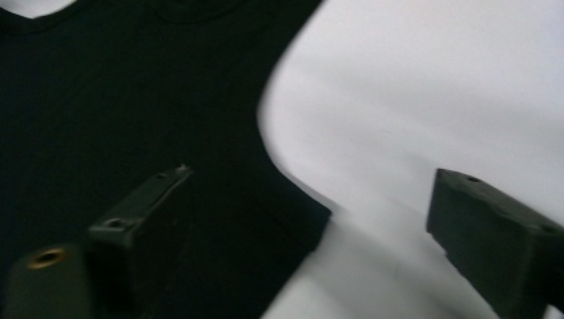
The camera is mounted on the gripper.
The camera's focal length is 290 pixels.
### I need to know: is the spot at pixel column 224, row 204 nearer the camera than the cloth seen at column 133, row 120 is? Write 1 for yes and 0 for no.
1

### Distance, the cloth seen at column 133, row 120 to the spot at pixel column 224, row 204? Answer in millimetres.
approximately 86 millimetres

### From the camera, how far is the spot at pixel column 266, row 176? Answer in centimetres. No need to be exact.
approximately 13 centimetres

